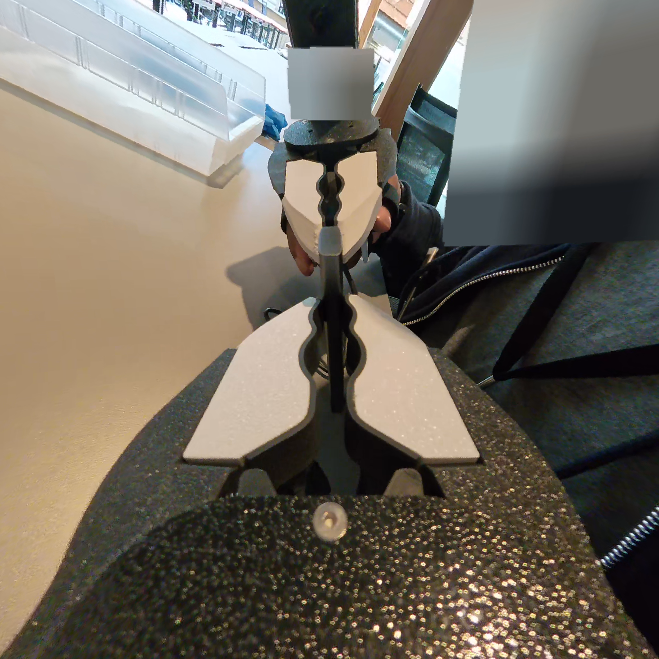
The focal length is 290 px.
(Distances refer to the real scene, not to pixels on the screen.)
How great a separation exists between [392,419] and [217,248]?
267 millimetres

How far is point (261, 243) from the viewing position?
1.067 feet

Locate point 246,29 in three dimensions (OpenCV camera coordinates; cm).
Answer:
(-139.0, -502.7, 480.2)

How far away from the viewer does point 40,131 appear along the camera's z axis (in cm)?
28.2

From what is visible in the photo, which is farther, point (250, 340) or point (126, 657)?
point (250, 340)

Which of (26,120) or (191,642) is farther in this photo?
(26,120)

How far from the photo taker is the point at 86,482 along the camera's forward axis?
0.133m

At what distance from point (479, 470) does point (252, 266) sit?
0.270 meters

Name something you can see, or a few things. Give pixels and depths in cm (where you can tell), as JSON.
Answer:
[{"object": "hub", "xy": [331, 279], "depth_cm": 11.6}, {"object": "clear plastic bin", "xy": [145, 93]}, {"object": "dark zipped jacket", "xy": [511, 317], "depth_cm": 23.8}, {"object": "beige tabletop", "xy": [100, 279], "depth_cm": 20.4}]

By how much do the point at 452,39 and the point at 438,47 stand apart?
0.062 meters

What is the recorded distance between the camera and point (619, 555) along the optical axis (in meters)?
0.130

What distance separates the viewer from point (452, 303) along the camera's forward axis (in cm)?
30.4

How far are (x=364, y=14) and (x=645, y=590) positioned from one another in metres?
6.208

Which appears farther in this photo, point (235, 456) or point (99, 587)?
point (235, 456)

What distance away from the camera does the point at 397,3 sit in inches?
176.09

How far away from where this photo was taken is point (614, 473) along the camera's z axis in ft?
0.481

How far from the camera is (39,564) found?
112mm

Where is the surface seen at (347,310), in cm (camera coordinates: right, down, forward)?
(0.7, -0.8, 11.7)
